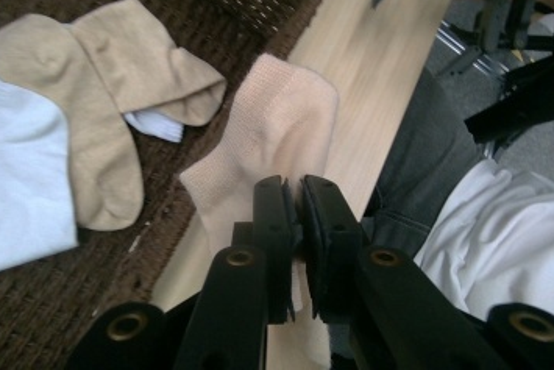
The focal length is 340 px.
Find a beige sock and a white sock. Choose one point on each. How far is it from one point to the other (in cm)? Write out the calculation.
Beige sock: at (31, 53), depth ≈ 23.5 cm
White sock: at (3, 225), depth ≈ 23.7 cm
Gap across the image ≈ 12.2 cm
Depth gap = 23.7 - 23.5 = 0.2 cm
Total distance = √(gap across the image² + depth gap²) = √(12.2² + 0.2²) = 12.2 cm
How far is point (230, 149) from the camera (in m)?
0.14
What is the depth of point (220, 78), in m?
0.28
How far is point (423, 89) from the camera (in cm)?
45.9
